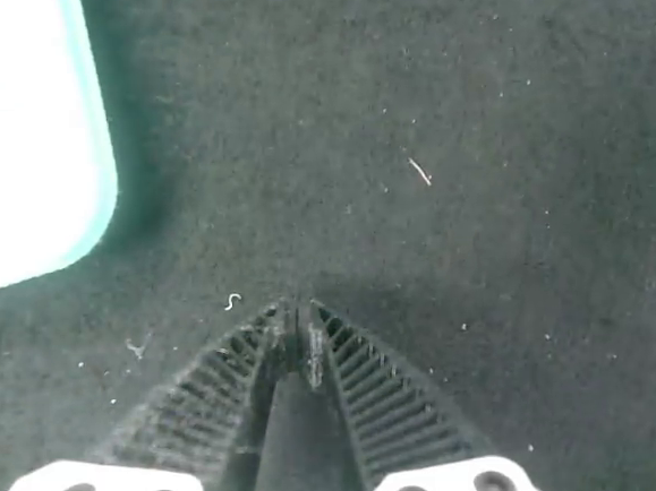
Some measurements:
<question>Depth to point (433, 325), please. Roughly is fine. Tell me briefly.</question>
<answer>The camera sees point (433, 325) at a depth of 0.14 metres.</answer>
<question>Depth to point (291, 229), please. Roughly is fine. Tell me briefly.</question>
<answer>The camera sees point (291, 229) at a depth of 0.14 metres.</answer>
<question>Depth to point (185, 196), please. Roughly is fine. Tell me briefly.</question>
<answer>The camera sees point (185, 196) at a depth of 0.14 metres.</answer>
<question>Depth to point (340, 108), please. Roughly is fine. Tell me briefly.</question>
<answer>The camera sees point (340, 108) at a depth of 0.14 metres.</answer>
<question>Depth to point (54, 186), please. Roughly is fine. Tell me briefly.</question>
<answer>The camera sees point (54, 186) at a depth of 0.13 metres.</answer>
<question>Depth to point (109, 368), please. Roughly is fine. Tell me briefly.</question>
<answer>The camera sees point (109, 368) at a depth of 0.13 metres.</answer>
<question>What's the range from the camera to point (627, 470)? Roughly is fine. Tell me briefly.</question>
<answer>Relative to the camera, point (627, 470) sits at a depth of 0.14 metres.</answer>
